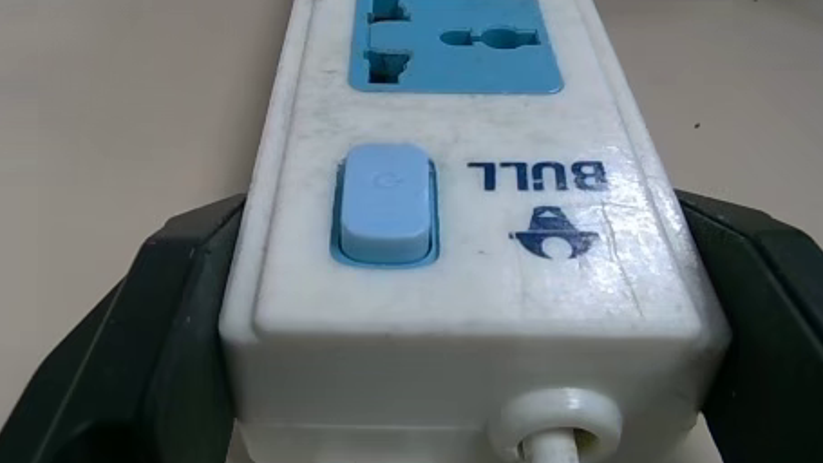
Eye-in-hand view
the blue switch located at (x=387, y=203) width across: 1.1 centimetres
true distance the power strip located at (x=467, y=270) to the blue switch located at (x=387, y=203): 1.2 centimetres
